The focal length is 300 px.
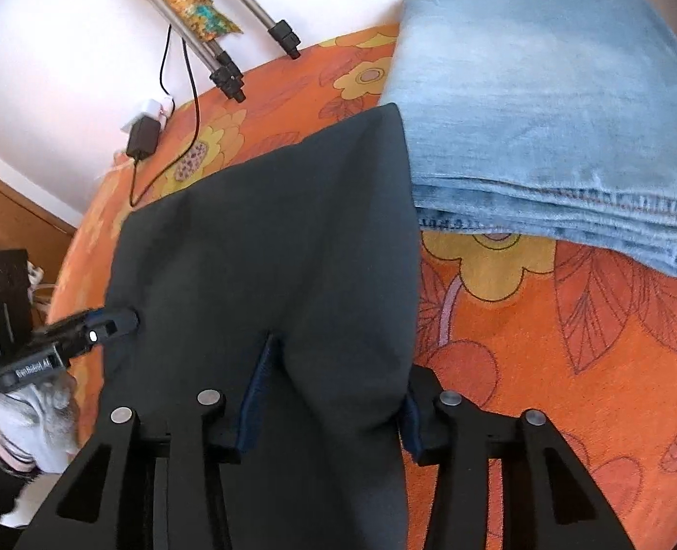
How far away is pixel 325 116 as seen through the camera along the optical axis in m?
0.210

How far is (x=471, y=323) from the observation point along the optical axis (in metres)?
0.115

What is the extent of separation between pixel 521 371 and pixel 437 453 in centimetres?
5.9

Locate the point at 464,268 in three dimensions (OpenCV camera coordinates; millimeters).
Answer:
(56, -2, 125)

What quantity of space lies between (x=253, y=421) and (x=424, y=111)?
146 mm

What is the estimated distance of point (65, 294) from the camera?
40.1 centimetres

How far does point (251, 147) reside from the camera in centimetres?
23.8

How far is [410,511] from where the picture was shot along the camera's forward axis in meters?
0.094

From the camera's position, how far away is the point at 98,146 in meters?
0.586

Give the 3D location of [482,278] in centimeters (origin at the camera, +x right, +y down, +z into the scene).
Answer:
(6.2, 0.2, 12.0)

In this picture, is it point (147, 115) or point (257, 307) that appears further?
point (147, 115)

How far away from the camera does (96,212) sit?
458 millimetres

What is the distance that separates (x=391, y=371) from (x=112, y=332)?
19.3cm

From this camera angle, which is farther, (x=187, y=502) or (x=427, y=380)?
(x=427, y=380)

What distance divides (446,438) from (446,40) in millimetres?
211

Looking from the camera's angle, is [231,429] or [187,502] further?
[231,429]

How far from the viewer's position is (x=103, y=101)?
0.409m

